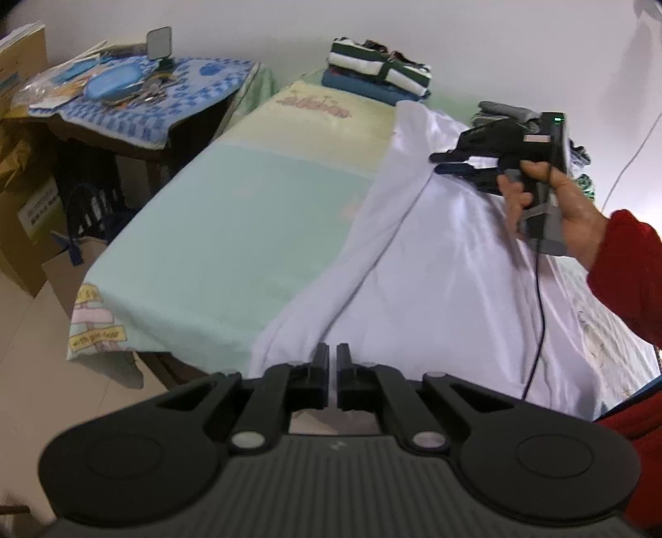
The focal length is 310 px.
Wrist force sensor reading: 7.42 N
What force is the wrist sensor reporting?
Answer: 7.42 N
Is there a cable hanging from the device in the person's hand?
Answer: Yes, a dark cable hangs down from it.
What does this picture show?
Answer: A person in red holds a black and grey handheld gripper device over a white garment spread on a cloth-covered surface, with folded clothes at the back and another black gripper in the foreground.
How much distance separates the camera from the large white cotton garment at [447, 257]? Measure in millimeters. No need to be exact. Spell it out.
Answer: two hundred eighty-nine millimetres
